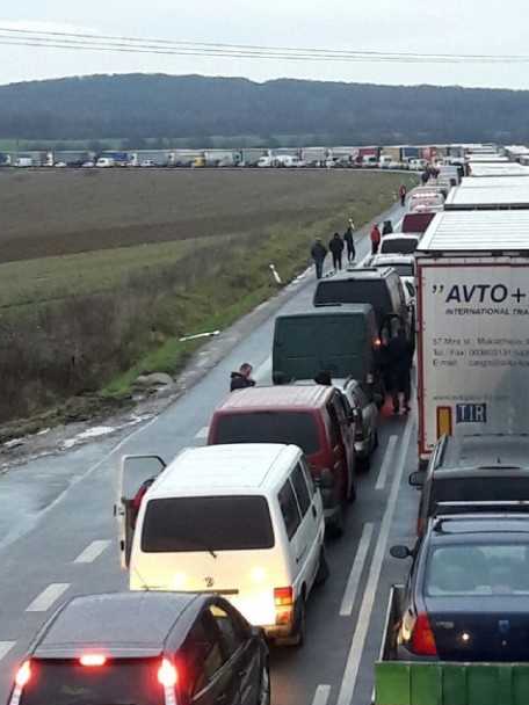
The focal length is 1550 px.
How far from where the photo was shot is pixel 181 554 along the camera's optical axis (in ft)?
44.0

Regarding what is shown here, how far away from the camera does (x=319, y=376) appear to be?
21.0 m

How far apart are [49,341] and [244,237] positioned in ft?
97.9

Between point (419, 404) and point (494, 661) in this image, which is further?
point (419, 404)

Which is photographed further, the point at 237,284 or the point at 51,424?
the point at 237,284

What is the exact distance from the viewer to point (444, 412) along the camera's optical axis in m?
17.9

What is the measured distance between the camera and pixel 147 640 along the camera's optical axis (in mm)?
9713

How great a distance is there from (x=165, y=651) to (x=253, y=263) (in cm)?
4529

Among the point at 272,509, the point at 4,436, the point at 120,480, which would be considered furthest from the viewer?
the point at 4,436

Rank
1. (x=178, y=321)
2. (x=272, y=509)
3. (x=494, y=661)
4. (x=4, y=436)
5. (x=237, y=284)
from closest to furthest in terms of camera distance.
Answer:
(x=494, y=661) < (x=272, y=509) < (x=4, y=436) < (x=178, y=321) < (x=237, y=284)

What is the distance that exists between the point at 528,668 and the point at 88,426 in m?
18.9

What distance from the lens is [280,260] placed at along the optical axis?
56968 millimetres

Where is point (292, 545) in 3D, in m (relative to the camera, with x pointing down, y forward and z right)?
(1.75, 13.98, 0.26)

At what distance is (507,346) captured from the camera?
1751 cm

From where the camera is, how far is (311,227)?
70770 mm

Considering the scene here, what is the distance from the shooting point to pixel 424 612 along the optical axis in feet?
35.2

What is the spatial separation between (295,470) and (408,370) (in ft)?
36.6

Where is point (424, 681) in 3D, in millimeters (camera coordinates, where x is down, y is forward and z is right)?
(2052, 9608, 996)

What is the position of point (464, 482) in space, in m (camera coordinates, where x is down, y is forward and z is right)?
(1.18, 13.93, 1.81)

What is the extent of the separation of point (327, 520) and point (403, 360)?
8.04 m

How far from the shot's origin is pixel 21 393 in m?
33.7

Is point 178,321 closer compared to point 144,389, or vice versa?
point 144,389

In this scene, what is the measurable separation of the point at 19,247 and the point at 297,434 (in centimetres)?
5835
